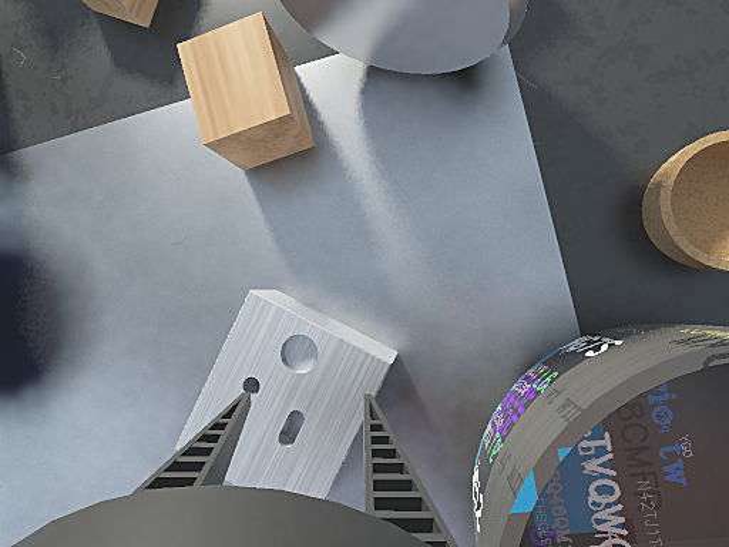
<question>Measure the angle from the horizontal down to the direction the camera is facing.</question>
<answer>81 degrees</answer>
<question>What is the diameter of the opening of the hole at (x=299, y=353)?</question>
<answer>1.4cm</answer>
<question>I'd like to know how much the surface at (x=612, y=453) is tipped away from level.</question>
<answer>0 degrees</answer>
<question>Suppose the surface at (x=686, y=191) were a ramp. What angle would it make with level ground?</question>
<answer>0 degrees</answer>
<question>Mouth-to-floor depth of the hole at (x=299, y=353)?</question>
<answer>0.5cm</answer>
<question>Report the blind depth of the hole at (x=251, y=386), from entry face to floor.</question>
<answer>1.0cm</answer>
